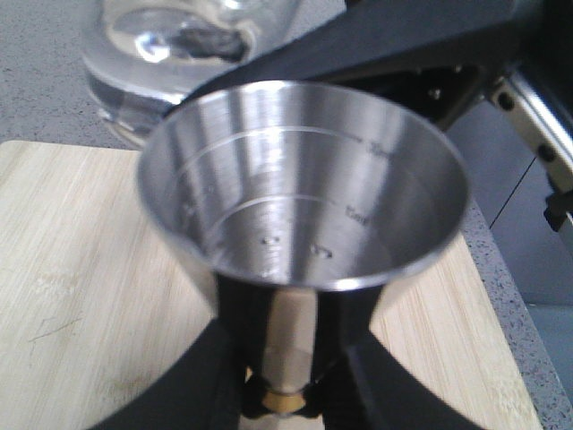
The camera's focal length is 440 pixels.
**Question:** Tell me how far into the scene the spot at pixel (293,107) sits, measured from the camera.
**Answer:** 9 centimeters.

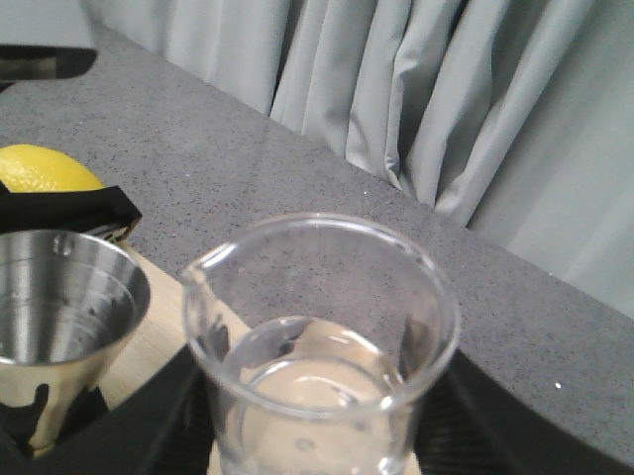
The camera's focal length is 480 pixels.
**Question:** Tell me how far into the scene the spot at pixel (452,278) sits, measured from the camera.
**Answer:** 46 centimeters.

